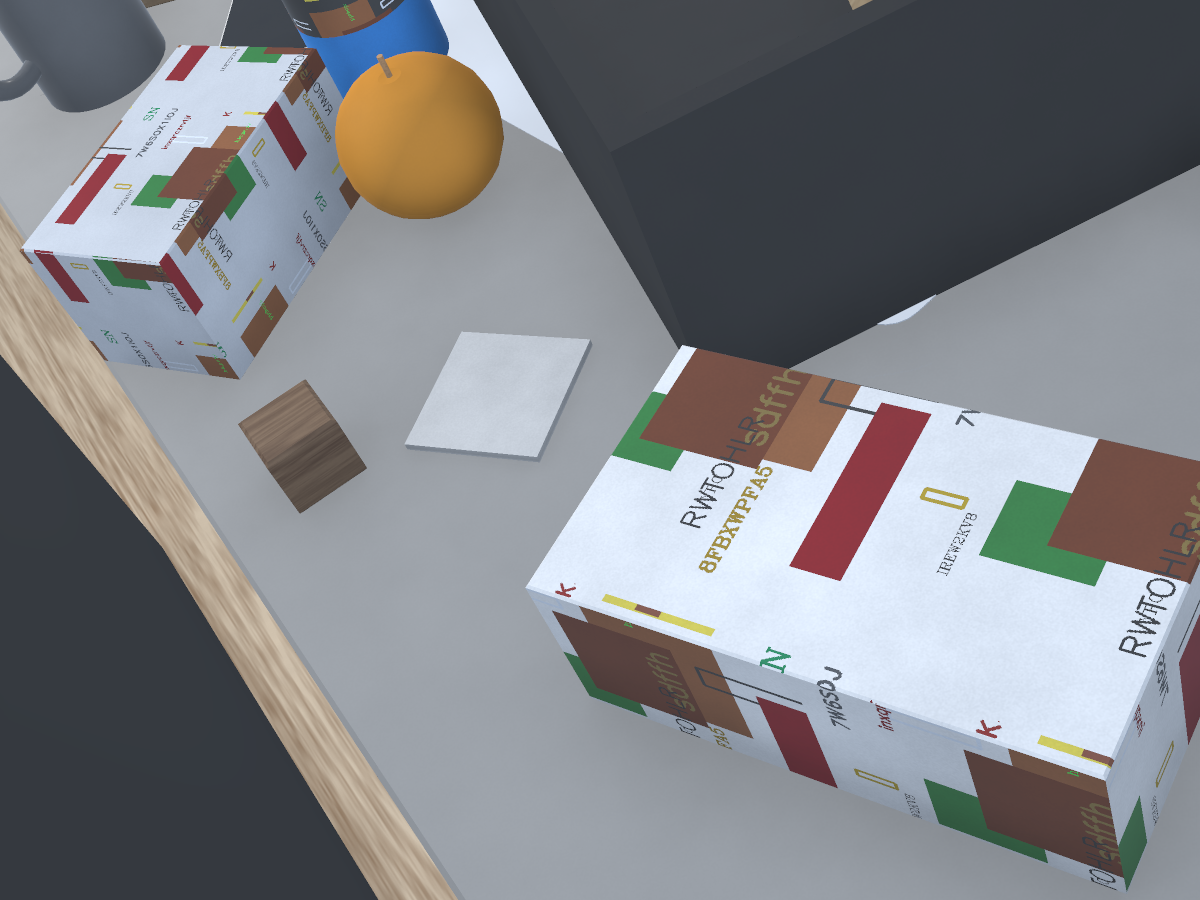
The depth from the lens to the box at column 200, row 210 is 0.660 m.
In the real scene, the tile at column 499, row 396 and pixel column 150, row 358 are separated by 0.165 m, point to point.
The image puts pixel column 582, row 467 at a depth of 0.607 m.
